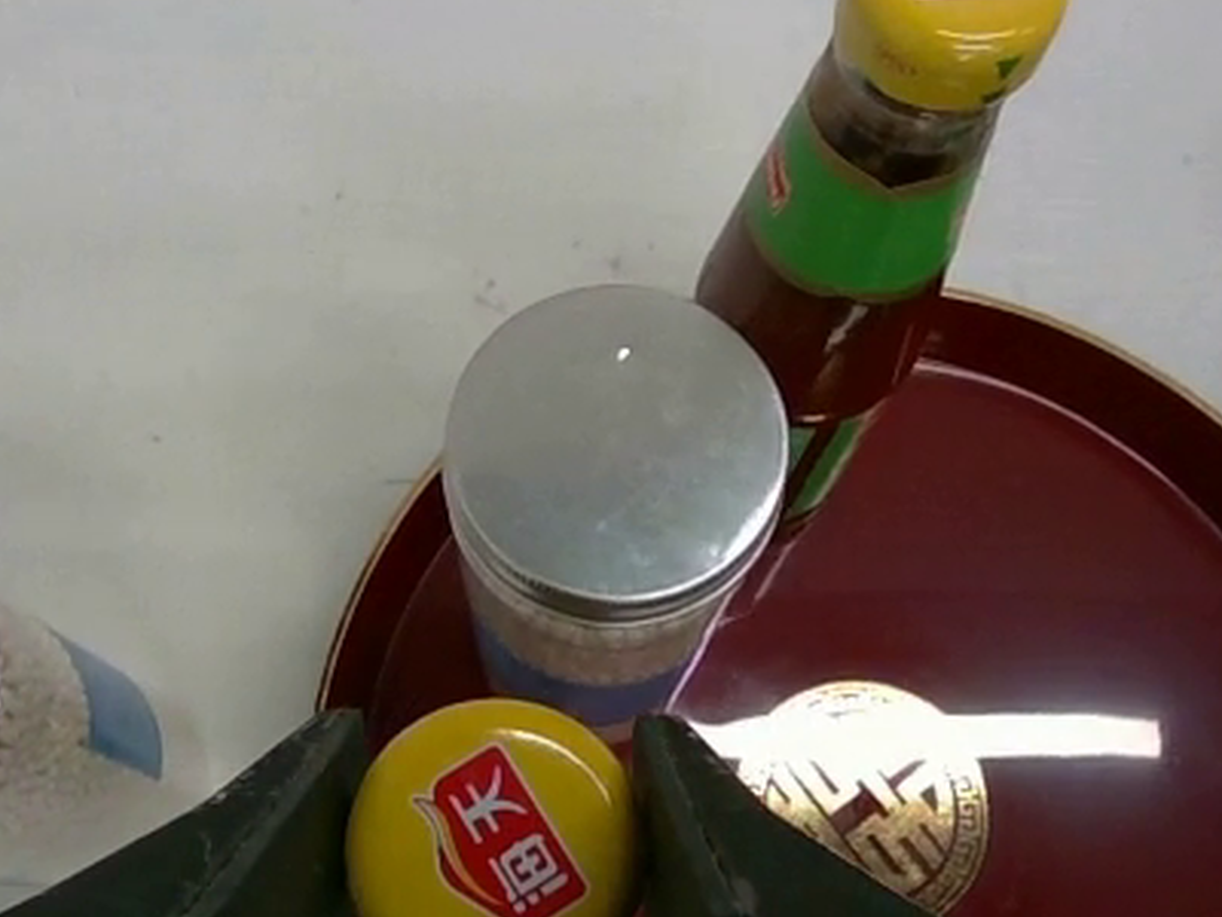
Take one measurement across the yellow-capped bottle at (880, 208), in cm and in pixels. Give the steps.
True span: about 3.8 cm
Edges: (765, 155), (954, 243)
Span in pixels = sqrt((954 - 765)^2 + (243 - 155)^2) = 208 px
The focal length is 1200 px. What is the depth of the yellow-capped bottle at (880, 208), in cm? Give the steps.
Depth = focal length * true span / span in pixels = 1200 * 3.8 / 208 = 21.9 cm
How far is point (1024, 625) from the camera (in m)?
0.344
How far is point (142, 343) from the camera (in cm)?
37.0
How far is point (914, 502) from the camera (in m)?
0.353
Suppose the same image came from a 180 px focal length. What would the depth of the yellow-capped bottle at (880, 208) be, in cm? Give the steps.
Depth = focal length * true span / span in pixels = 180 * 3.8 / 208 = 3.3 cm
